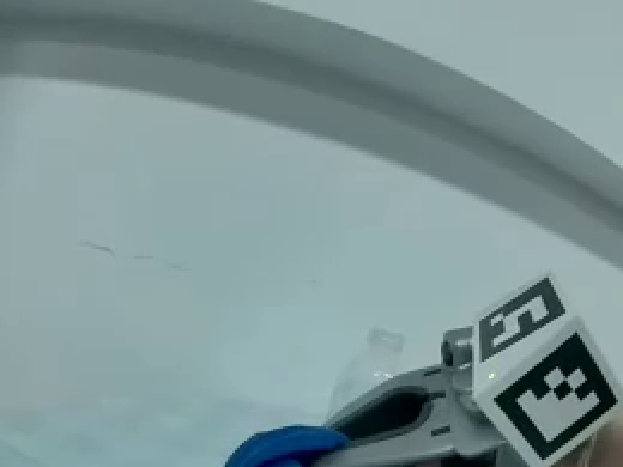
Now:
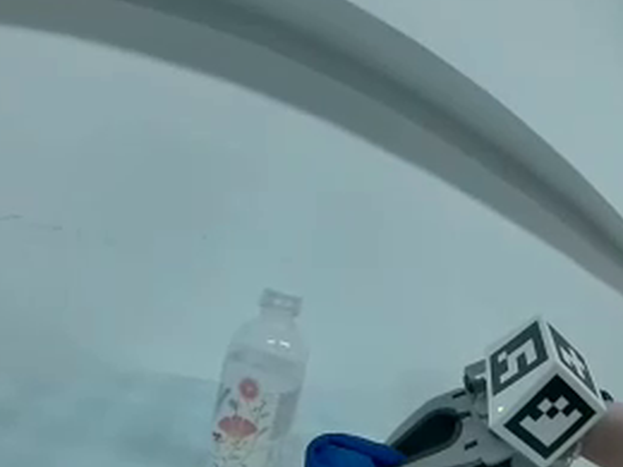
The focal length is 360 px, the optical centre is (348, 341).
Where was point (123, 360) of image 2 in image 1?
[234, 385]
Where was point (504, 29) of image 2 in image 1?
[588, 73]
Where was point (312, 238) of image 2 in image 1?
[412, 281]
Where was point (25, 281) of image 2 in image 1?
[153, 310]
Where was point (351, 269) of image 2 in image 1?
[448, 311]
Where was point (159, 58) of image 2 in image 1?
[272, 120]
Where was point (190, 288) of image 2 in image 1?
[299, 325]
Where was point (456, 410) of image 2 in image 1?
moved
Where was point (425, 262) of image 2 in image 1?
hidden
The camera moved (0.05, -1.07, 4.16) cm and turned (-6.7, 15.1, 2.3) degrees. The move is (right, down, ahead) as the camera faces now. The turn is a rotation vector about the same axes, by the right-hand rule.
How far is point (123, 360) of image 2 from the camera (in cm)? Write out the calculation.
In image 1: (234, 385)
Lens distortion: too large to triangulate
Estimated depth ≈ 61.5 cm
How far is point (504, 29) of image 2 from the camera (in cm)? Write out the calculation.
In image 1: (588, 73)
Lens distortion: too large to triangulate
Estimated depth ≈ 61.8 cm
